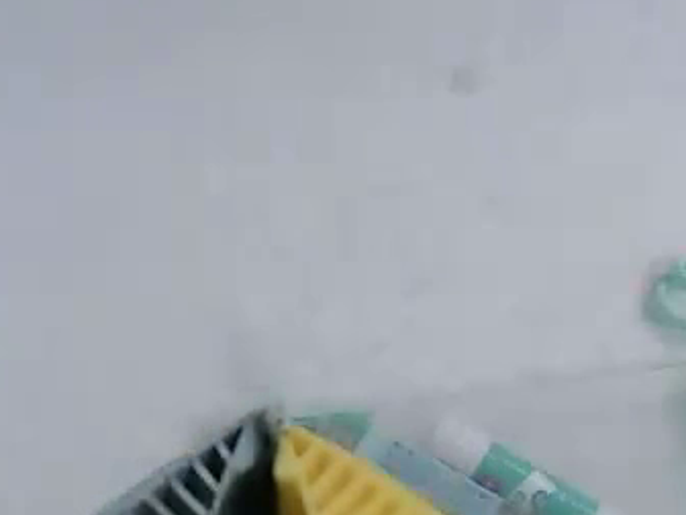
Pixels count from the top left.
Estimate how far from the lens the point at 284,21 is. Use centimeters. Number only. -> 48.6
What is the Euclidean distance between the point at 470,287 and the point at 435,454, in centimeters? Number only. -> 8.0
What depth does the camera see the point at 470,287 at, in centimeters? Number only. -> 42.0
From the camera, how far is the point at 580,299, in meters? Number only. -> 0.418
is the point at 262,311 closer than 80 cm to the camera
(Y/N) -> Y
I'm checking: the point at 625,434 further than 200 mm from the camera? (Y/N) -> Y
